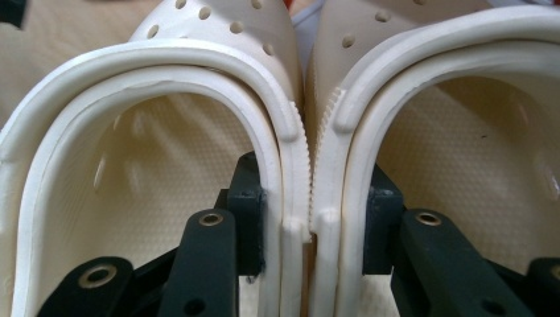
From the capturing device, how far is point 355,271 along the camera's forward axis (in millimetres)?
80

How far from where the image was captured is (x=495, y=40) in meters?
0.071

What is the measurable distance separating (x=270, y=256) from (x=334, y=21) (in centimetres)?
9.9

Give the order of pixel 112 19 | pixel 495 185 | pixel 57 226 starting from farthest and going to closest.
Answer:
pixel 112 19 → pixel 495 185 → pixel 57 226

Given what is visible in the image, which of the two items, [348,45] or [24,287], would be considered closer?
[24,287]

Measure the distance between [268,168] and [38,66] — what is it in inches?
12.01

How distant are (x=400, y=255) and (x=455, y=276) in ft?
0.068

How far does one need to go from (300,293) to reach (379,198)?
0.036 m

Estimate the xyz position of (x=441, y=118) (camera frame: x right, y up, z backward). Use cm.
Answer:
(8.7, 2.1, -15.3)

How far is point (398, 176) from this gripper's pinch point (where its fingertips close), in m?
0.067

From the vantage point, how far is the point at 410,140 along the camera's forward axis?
15.5cm

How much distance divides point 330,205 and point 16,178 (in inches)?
3.74

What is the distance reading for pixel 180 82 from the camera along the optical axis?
0.081 m

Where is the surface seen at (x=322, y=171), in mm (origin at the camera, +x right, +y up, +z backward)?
(12, -3, -77)

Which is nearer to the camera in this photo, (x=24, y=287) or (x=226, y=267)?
(x=226, y=267)

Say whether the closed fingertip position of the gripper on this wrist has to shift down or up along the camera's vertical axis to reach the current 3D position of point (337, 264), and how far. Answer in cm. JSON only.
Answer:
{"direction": "down", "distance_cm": 2.4}

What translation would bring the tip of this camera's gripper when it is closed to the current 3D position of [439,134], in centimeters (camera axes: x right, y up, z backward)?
(7.5, 1.9, -3.9)

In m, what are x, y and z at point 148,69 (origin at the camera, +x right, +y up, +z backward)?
(-0.037, 0.025, -0.081)

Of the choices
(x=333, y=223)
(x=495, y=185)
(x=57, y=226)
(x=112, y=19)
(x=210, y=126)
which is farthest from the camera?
(x=112, y=19)

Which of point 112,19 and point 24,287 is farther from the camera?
point 112,19

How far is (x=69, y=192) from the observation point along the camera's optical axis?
0.105 meters

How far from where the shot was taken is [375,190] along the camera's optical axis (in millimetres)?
77

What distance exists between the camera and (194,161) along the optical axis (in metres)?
0.169

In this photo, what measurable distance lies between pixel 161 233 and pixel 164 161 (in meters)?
0.041

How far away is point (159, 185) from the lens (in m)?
0.171

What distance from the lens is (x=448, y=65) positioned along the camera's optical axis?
0.072 meters

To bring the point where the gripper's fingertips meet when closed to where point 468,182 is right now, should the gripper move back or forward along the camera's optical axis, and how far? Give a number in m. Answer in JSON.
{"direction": "forward", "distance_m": 0.025}
